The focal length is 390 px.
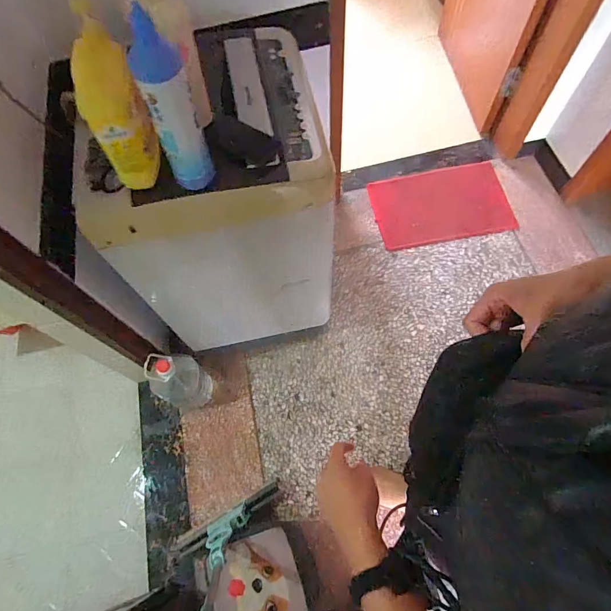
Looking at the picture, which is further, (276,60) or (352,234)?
(352,234)

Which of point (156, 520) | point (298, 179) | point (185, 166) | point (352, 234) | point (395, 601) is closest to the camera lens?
point (395, 601)

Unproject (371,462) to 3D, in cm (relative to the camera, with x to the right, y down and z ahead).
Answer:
(23.0, 54.9, 132.8)

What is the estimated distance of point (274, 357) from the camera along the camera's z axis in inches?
60.13

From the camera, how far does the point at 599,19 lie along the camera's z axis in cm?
136.6

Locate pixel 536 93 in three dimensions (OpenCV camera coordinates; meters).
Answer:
(0.938, -0.857, 1.645)

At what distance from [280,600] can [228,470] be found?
467 millimetres

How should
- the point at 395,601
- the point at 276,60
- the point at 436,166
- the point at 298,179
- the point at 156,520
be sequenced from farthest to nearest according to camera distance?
the point at 436,166 → the point at 156,520 → the point at 276,60 → the point at 298,179 → the point at 395,601

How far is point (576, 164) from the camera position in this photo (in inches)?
70.33

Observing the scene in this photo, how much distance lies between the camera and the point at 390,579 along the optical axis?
39.6 cm

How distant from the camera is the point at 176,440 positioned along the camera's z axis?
1.397 meters

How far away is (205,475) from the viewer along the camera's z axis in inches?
53.23

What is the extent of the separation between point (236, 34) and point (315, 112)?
0.305 m

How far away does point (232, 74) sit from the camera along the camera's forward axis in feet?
2.877

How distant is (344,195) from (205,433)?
1164 millimetres

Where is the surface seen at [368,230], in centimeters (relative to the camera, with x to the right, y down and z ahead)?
(27.5, -32.5, 171.8)

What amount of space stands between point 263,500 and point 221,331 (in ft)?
1.925

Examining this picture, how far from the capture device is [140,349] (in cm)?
119.8

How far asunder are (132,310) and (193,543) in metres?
0.759

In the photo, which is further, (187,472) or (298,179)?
(187,472)

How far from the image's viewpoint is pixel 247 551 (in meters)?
1.041

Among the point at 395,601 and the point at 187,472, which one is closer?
the point at 395,601

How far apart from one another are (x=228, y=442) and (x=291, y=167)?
101.4 cm
